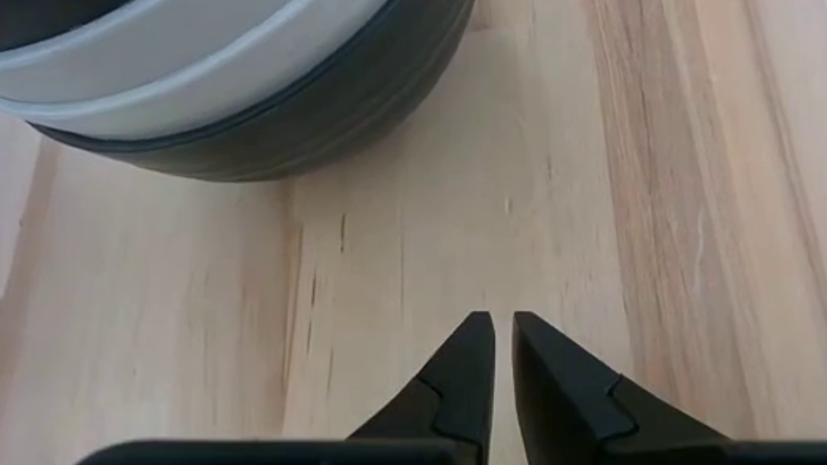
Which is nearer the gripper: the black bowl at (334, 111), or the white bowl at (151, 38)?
the black bowl
